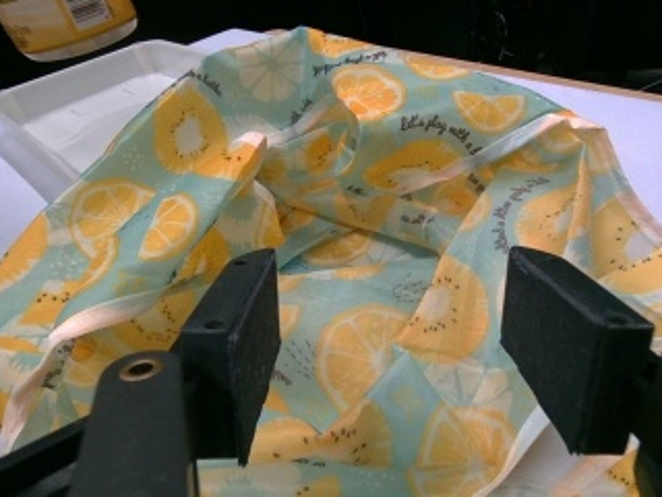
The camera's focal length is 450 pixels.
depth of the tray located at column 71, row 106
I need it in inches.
About 21.1 inches.
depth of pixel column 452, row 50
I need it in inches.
About 62.1 inches.
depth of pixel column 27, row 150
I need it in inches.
About 18.0 inches.
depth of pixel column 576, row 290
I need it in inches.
About 3.0 inches.
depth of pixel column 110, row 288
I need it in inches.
About 6.2 inches.
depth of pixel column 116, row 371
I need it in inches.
About 2.7 inches.
